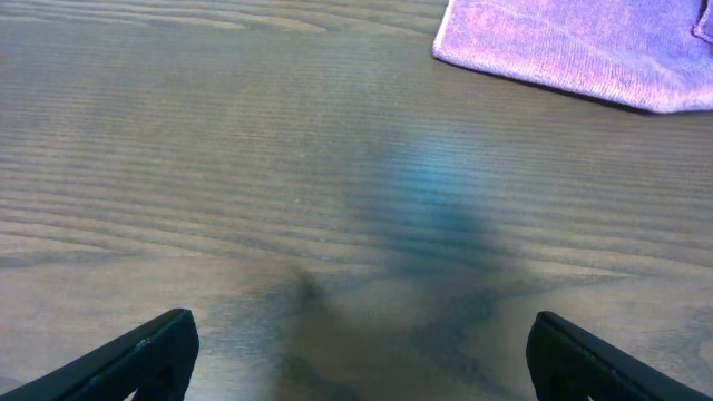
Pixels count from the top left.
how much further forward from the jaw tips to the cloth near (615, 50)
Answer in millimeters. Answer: 201 mm.
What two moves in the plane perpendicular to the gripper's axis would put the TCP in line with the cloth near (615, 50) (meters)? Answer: Right by 0.179 m and up by 0.056 m.
